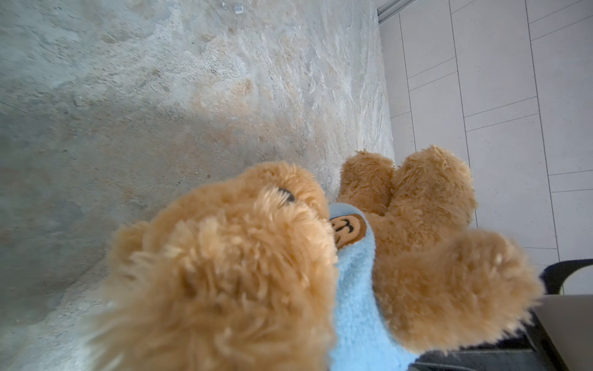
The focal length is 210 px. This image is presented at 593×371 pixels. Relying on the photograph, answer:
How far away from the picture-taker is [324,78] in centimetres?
38.8

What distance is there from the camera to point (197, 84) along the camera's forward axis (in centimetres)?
21.1

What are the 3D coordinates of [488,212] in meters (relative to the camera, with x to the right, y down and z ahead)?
(0.551, 0.037, 0.562)

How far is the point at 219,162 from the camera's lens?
0.723 ft

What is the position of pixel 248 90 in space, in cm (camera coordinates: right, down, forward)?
(-4.7, -12.4, 25.6)

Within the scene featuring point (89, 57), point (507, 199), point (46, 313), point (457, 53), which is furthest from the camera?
point (457, 53)

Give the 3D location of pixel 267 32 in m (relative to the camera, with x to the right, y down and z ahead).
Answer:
(-0.026, -0.216, 0.291)

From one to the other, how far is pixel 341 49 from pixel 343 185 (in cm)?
40.2

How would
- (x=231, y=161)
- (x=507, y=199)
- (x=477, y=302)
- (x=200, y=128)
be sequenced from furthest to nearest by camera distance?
(x=507, y=199) > (x=231, y=161) > (x=200, y=128) > (x=477, y=302)

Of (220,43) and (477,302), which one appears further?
(220,43)

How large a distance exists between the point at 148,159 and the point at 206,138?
5.7 centimetres

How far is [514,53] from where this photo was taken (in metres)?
0.511

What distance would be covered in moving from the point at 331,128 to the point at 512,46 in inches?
21.18

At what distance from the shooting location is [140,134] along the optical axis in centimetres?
17.2

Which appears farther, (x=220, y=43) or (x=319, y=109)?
(x=319, y=109)

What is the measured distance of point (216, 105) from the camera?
223mm

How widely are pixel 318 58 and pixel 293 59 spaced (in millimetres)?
78

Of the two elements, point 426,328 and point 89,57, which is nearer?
point 426,328

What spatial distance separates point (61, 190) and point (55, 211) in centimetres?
1.3

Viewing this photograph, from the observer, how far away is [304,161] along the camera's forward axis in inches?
12.68

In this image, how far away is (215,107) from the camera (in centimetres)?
22.2

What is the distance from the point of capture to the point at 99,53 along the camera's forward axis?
15.8cm

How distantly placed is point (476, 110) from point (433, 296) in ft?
2.345
